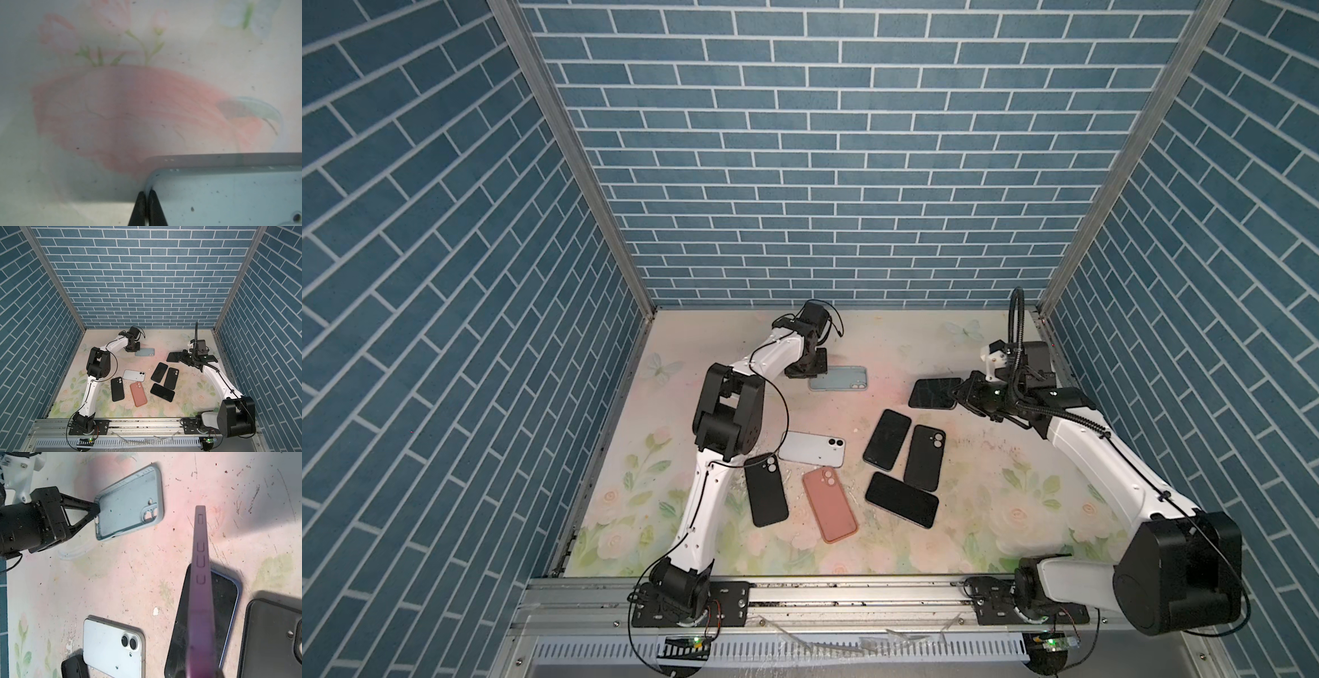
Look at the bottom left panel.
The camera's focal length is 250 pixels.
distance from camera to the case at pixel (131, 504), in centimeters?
38 cm
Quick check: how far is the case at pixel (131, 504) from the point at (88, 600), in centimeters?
18 cm
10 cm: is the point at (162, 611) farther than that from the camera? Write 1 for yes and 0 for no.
1
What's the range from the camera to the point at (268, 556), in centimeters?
23 cm
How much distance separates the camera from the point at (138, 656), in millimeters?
365 mm
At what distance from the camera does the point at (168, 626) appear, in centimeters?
33 cm
